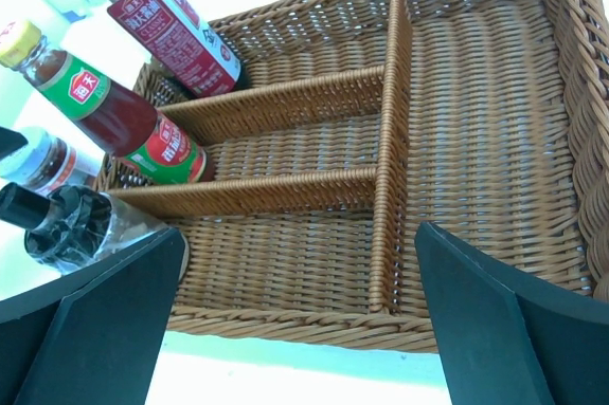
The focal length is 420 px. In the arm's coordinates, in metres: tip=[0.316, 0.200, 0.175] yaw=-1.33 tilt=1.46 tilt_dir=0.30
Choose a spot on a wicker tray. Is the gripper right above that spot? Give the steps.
Wicker tray: pixel (525, 164)
Going straight down, the gripper lands at: (381, 304)
Gap right in the image ≈ 0.094 m
Gap up in the image ≈ 0.092 m
Image right, in the arm's axes = (cos(yaw), sin(yaw)) = (cos(-1.33), sin(-1.33)) = (0.238, -0.971)
Image up, in the arm's axes = (-sin(yaw), cos(yaw)) = (0.971, 0.238)
Move = gap right * image right + gap up * image up = 0.094 * (0.238, -0.971) + 0.092 * (0.971, 0.238) = (0.112, -0.069) m
New position = tip + move = (0.316, 0.200) + (0.112, -0.069) = (0.428, 0.131) m
Distance to move = sqrt(0.112^2 + (-0.069)^2) = 0.132 m
Lined up (within 0.02 m)? 0.132 >= 0.02, so no
